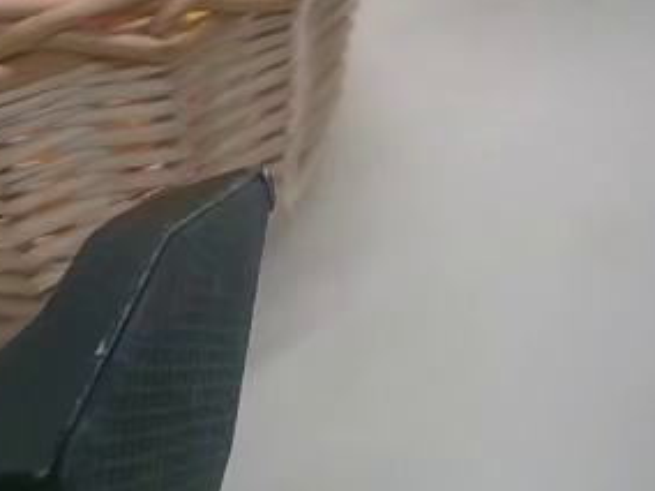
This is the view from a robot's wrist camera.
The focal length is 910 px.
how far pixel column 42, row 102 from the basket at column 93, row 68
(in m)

The Euclidean distance from pixel column 42, row 102 to the basket at column 93, row 68 measures 0.011 m.

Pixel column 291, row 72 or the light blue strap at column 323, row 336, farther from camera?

I don't see any light blue strap in this image.

